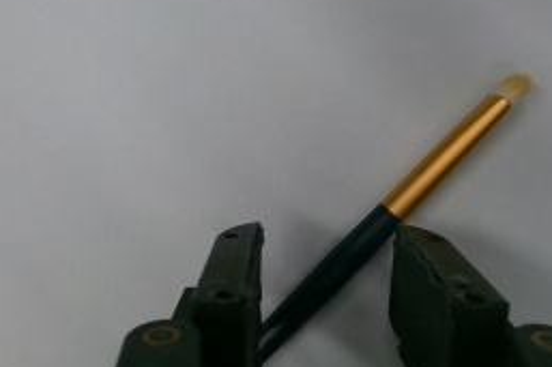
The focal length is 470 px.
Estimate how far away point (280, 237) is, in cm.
11.6
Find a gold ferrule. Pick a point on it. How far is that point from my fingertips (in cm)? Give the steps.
Where the fingertips would meet: pixel (317, 261), depth ~ 11.2 cm
Gold ferrule: pixel (437, 166), depth ~ 10.5 cm
Forward = object depth - fingertip depth = 10.5 - 11.2 = -0.7 cm
Right of the fingertips ~ 2.7 cm
Down from the fingertips ~ -2.2 cm
Straight-line distance = sqrt(forward**2 + right**2 + down**2) = sqrt((-0.7)**2 + 2.7**2 + (-2.2)**2) = 3.6 cm
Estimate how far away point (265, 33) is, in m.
0.114
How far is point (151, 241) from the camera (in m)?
0.120
